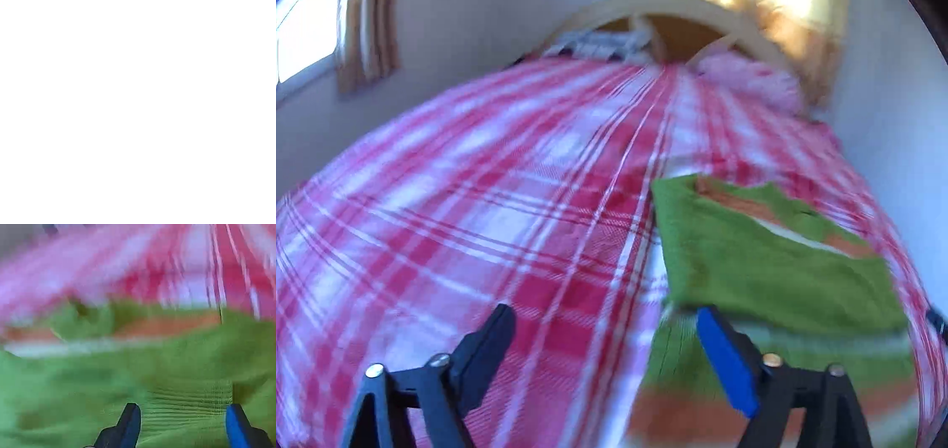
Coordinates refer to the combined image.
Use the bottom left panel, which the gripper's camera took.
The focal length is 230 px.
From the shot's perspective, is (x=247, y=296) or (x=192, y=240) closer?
(x=247, y=296)

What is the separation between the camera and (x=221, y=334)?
213 millimetres

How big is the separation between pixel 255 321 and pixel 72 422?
8.09 inches

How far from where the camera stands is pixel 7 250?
1818mm

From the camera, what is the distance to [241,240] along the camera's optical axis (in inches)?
19.34

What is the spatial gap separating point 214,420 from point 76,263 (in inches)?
22.21

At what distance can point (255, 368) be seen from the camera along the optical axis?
0.570 feet

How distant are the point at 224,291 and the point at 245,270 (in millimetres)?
79

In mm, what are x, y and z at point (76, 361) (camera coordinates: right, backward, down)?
(-66, -233, 26)

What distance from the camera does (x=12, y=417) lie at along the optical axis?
0.615 feet

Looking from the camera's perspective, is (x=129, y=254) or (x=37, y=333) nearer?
(x=37, y=333)

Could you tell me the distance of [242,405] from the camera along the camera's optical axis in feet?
0.490

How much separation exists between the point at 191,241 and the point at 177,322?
36.7cm

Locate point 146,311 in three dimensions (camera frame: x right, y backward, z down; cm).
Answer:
(1.1, -29.6, -3.2)

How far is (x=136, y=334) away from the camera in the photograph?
0.263 m

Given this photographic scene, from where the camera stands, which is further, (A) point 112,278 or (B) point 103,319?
(A) point 112,278

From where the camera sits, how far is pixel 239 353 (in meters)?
0.190
